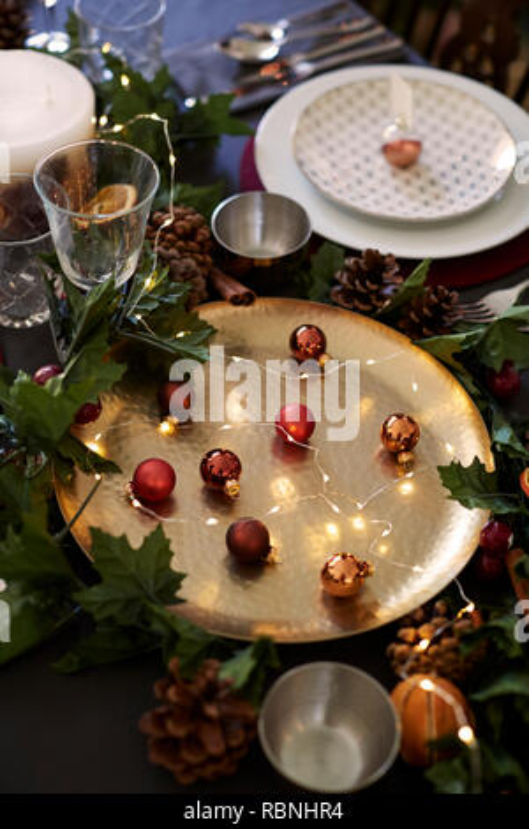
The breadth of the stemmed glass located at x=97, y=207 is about 0.3 ft.
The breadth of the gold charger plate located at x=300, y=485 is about 1.1 ft.
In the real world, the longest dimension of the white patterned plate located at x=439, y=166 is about 0.7 ft.
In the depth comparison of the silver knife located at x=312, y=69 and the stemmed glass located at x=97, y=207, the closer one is the stemmed glass.
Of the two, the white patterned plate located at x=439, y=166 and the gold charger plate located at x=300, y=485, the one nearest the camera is the gold charger plate.
